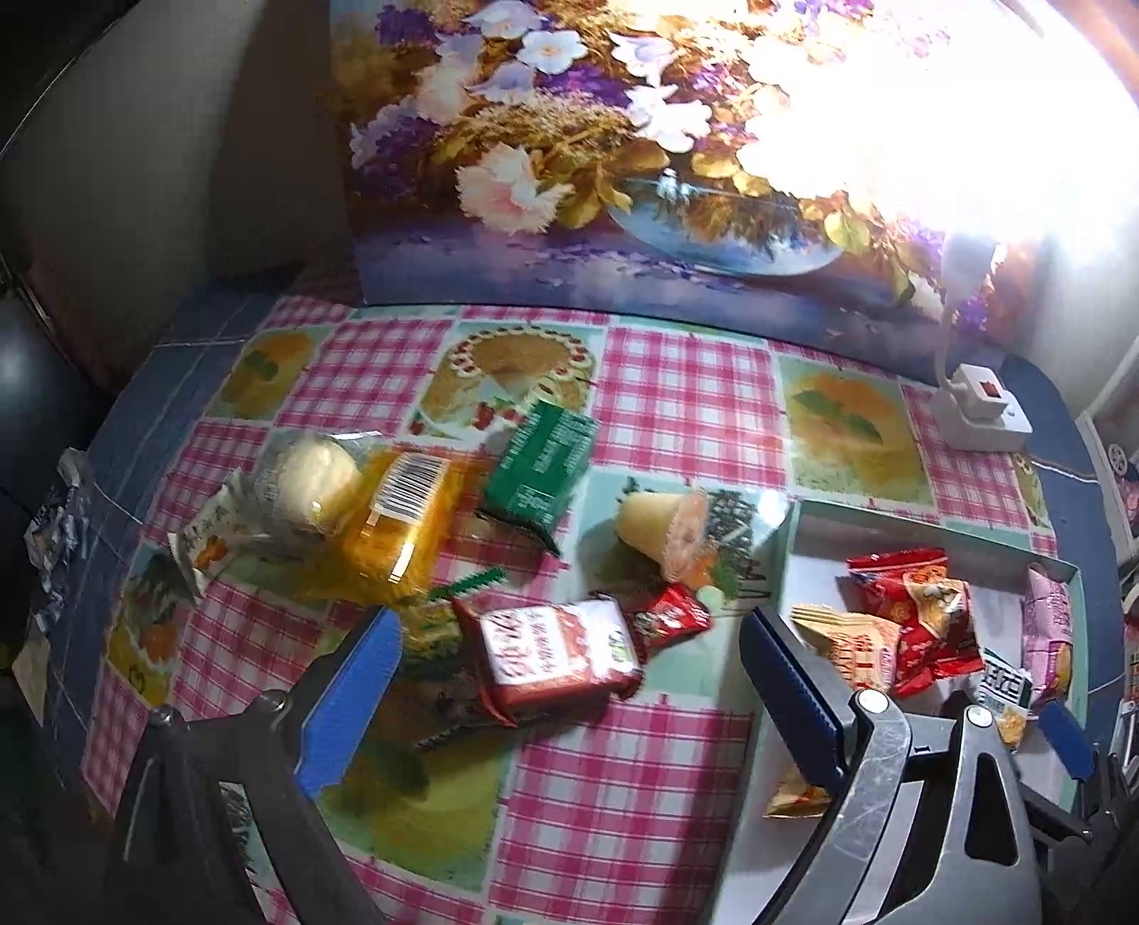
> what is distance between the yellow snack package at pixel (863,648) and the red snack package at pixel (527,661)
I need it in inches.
6
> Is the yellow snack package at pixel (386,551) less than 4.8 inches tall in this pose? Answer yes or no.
yes
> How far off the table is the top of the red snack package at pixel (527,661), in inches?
2
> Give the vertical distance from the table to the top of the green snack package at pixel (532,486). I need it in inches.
1
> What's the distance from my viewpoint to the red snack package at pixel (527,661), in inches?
6
